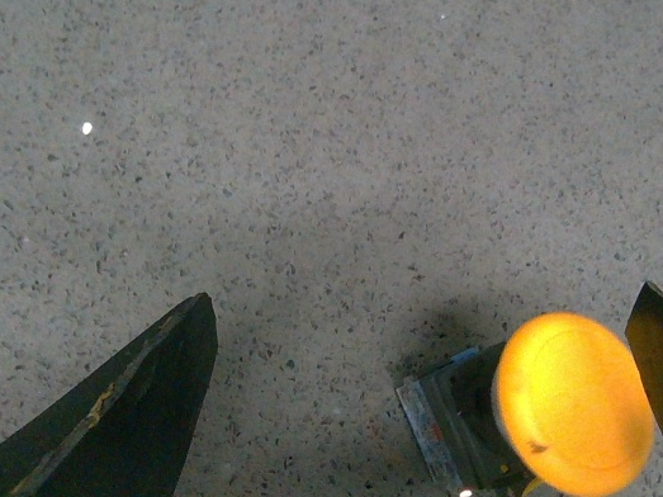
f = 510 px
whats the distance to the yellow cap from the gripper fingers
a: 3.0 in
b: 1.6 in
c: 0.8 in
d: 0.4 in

b

